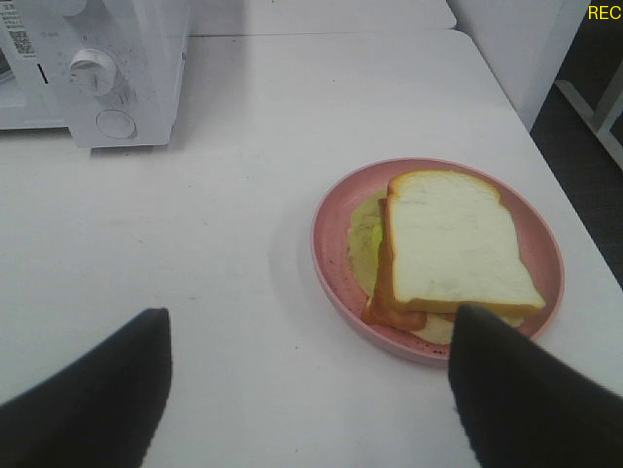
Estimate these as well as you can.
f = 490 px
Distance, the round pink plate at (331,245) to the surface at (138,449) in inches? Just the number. 13
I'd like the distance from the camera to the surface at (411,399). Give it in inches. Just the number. 14
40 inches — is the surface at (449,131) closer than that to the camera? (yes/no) yes
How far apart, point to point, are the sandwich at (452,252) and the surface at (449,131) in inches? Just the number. 9
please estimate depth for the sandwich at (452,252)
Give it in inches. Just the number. 15
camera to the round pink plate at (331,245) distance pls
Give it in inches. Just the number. 17
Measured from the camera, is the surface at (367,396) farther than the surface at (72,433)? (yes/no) yes
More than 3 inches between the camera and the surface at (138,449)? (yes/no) yes
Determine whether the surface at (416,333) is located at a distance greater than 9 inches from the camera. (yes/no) yes
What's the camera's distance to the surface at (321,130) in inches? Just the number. 22
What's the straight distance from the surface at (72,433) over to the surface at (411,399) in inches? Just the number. 13
